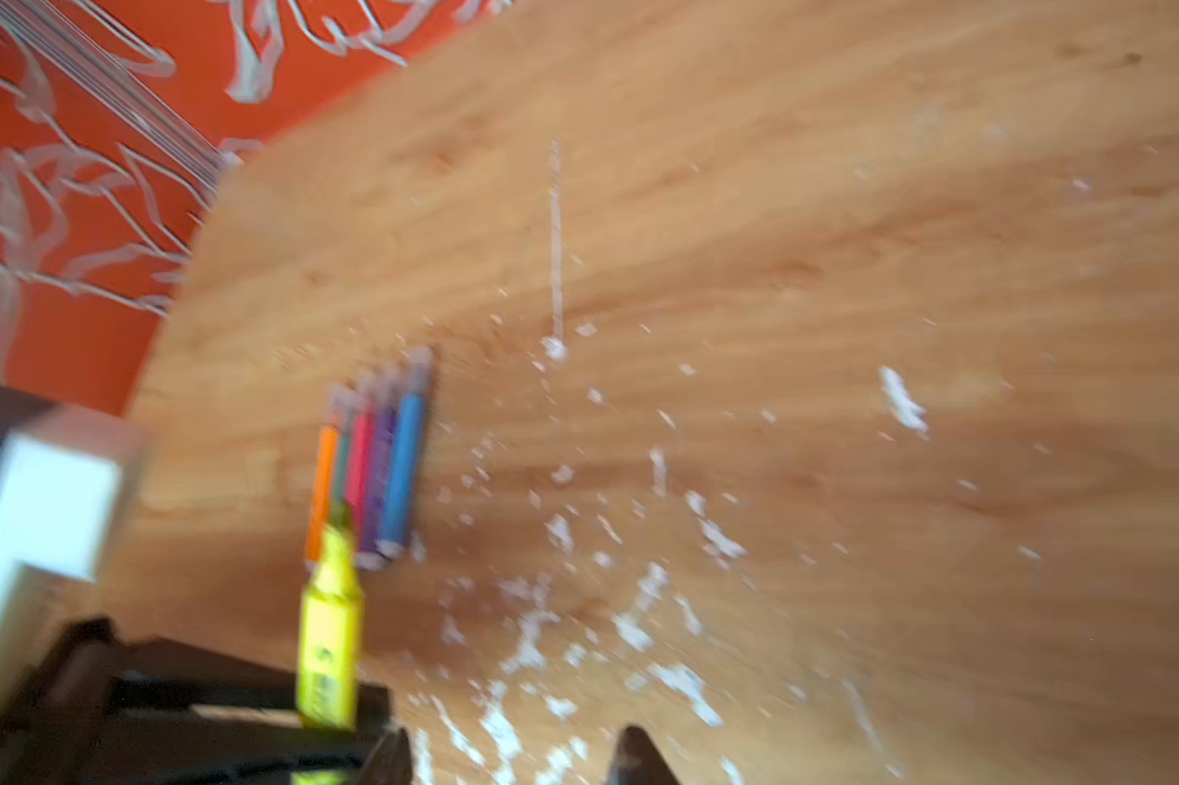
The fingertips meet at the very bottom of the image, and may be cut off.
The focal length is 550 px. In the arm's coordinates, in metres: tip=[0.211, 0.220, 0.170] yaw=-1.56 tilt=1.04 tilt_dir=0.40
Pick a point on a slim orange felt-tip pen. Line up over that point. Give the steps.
Slim orange felt-tip pen: pixel (339, 407)
Going straight down, the gripper lands at: (728, 741)
Gap right in the picture ≈ -0.238 m
Gap up in the picture ≈ 0.207 m
Picture right, in the arm's axes = (cos(yaw), sin(yaw)) = (cos(-1.56), sin(-1.56)) = (0.011, -1.000)
Picture up, in the arm's axes = (-sin(yaw), cos(yaw)) = (1.000, 0.011)
Move = gap right * picture right + gap up * picture up = -0.238 * (0.011, -1.000) + 0.207 * (1.000, 0.011) = (0.204, 0.240) m
Target = tip + move = (0.211, 0.220) + (0.204, 0.240) = (0.415, 0.460) m
Distance to move = sqrt(0.204^2 + 0.240^2) = 0.315 m
Lined up before moving (within 0.02 m)? 0.315 >= 0.02, so no
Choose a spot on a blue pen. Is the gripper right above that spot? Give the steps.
Blue pen: pixel (410, 417)
Going straight down, the gripper lands at: (728, 741)
Gap right in the picture ≈ -0.167 m
Gap up in the picture ≈ 0.178 m
Picture right, in the arm's axes = (cos(yaw), sin(yaw)) = (cos(-1.56), sin(-1.56)) = (0.011, -1.000)
Picture up, in the arm's axes = (-sin(yaw), cos(yaw)) = (1.000, 0.011)
Move = gap right * picture right + gap up * picture up = -0.167 * (0.011, -1.000) + 0.178 * (1.000, 0.011) = (0.176, 0.169) m
Target = tip + move = (0.211, 0.220) + (0.176, 0.169) = (0.387, 0.389) m
Distance to move = sqrt(0.176^2 + 0.169^2) = 0.244 m
Lined up (within 0.02 m)? 0.244 >= 0.02, so no
